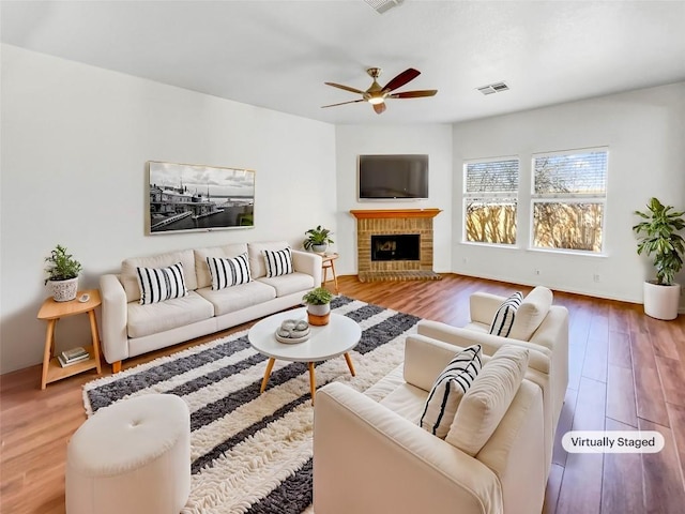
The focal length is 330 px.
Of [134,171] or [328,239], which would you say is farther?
[328,239]

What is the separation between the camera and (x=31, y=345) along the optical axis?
9.56 ft

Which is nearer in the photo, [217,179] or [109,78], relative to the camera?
[109,78]

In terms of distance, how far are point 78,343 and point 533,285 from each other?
19.8 ft

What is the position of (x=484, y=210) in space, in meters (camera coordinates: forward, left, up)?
(5.84, -2.55, 0.84)

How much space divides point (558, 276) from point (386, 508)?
505 centimetres

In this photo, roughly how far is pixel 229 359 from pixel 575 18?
3.91 metres

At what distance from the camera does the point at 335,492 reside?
1.32 metres

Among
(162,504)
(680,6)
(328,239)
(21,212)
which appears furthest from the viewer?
(328,239)

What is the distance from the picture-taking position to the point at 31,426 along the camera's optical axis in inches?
83.8

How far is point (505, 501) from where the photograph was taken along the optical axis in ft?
3.41

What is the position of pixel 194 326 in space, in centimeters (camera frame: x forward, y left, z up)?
(323, 147, -69)

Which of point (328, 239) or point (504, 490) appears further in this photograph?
point (328, 239)

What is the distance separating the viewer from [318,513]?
142cm

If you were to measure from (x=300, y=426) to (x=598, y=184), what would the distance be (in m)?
5.09

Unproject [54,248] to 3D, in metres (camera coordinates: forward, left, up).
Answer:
(2.99, 2.65, 0.07)

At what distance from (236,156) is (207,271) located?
1632 mm

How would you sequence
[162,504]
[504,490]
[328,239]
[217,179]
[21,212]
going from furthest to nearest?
[328,239]
[217,179]
[21,212]
[162,504]
[504,490]

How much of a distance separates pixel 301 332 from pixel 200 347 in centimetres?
131

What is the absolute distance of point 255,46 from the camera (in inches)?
112

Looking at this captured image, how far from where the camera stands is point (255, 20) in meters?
2.44

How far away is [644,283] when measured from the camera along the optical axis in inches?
156

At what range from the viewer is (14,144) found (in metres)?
2.74
